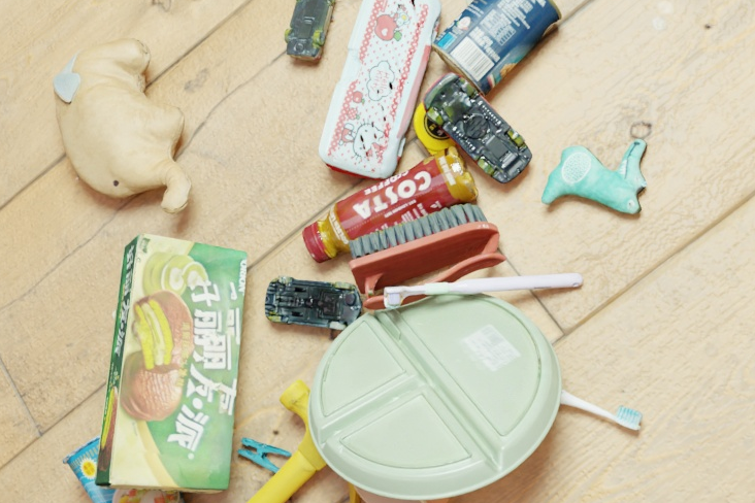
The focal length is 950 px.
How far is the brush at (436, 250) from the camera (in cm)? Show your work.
Opposite edges: (354, 278), (496, 226)
Actual size across the line of sight ≈ 14.4 cm
Apparent size = √((496 − 354)² + (278 − 226)²) = 151 px
Depth = focal length × actual size ÷ apparent size = 950 × 14.4 ÷ 151 = 90.6 cm
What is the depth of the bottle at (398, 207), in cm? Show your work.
Opposite edges: (304, 243), (469, 170)
Actual size across the line of sight ≈ 17.8 cm
Apparent size = √((469 − 304)² + (243 − 170)²) = 180 px
Depth = focal length × actual size ÷ apparent size = 950 × 17.8 ÷ 180 = 93.9 cm
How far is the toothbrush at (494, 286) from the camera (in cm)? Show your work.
Opposite edges: (383, 298), (582, 276)
Actual size across the line of sight ≈ 18.5 cm
Apparent size = √((582 − 383)² + (298 − 276)²) = 200 px
Depth = focal length × actual size ÷ apparent size = 950 × 18.5 ÷ 200 = 87.9 cm
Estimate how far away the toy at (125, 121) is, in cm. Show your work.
Opposite edges: (123, 39), (123, 198)
Actual size across the line of sight ≈ 17.3 cm
Apparent size = 198 − 39 = 159 px
Depth = focal length × actual size ÷ apparent size = 950 × 17.3 ÷ 159 = 103.4 cm
